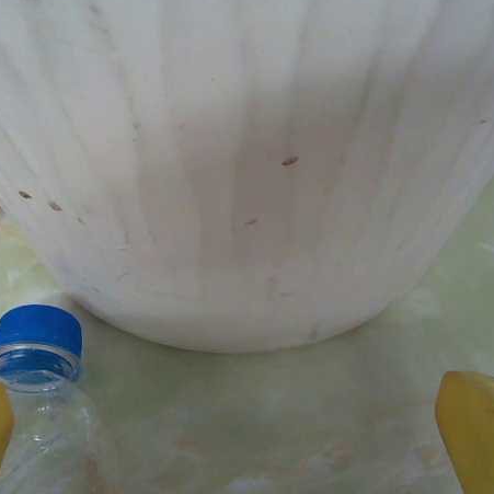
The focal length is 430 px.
(1) To reach the blue-capped bottle seen at (34,351) from the image centre, should the gripper move away from or towards the image's right edge?
Solution: Away from
(2) Swiping the blue cap seen at (32,323) away from the gripper: left or right, from the camera's view?
Solution: Left
